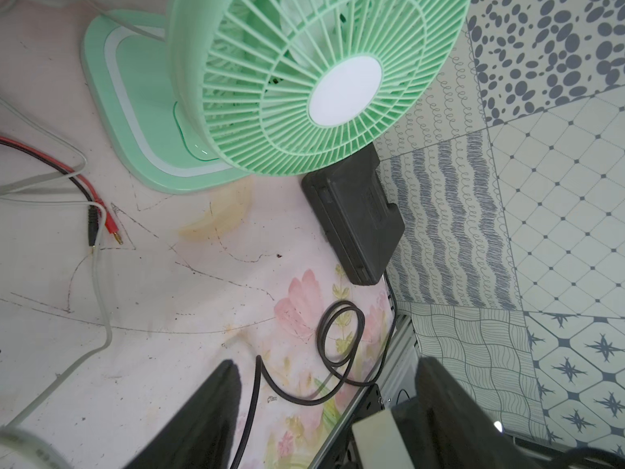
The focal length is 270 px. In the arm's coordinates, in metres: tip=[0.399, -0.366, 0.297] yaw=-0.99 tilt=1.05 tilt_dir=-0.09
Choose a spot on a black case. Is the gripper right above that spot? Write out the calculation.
Black case: at (355, 223)
Spot straight below the gripper: (126, 327)
Error right in the picture: about 0.303 m
Error up in the picture: about 0.153 m
Picture right, in the arm's axes = (cos(yaw), sin(yaw)) = (cos(-0.99), sin(-0.99)) = (0.549, -0.836)
Picture up, in the arm's axes = (-sin(yaw), cos(yaw)) = (0.836, 0.549)
Move = error right * picture right + error up * picture up = 0.303 * (0.549, -0.836) + 0.153 * (0.836, 0.549) = (0.294, -0.169) m
Goal = tip + move = (0.399, -0.366) + (0.294, -0.169) = (0.693, -0.535) m
Distance to move = sqrt(0.294^2 + (-0.169)^2) = 0.339 m
Lined up (within 0.02 m)? 0.339 >= 0.02, so no
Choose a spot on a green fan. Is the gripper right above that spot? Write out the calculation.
Green fan: at (302, 74)
Spot straight below the gripper: (126, 327)
Error right in the picture: about 0.015 m
Error up in the picture: about 0.150 m
Picture right, in the arm's axes = (cos(yaw), sin(yaw)) = (cos(-0.99), sin(-0.99)) = (0.549, -0.836)
Picture up, in the arm's axes = (-sin(yaw), cos(yaw)) = (0.836, 0.549)
Move = error right * picture right + error up * picture up = 0.015 * (0.549, -0.836) + 0.150 * (0.836, 0.549) = (0.134, 0.070) m
Goal = tip + move = (0.399, -0.366) + (0.134, 0.070) = (0.533, -0.296) m
Distance to move = sqrt(0.134^2 + 0.070^2) = 0.151 m
Lined up (within 0.02 m)? 0.151 >= 0.02, so no
